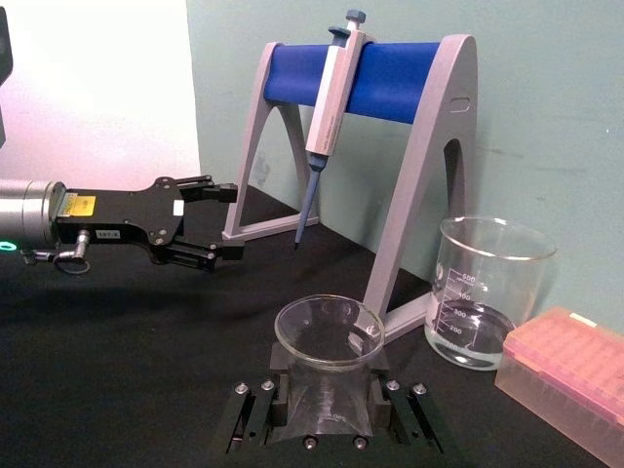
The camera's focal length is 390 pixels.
Camera-to-spot at pixel (277, 83) range? Give it in cm. A rough figure will do. Leave out the unit. 49
I want to know how far the spot at pixel (563, 76) is from the camera. Give it in cm. A rough figure will do. Leave out the unit. 32
In this image, which is closer: the spot at pixel (569, 219) or the flask seen at (328, 342)? flask seen at (328, 342)
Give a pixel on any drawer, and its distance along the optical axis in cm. no drawer in this image
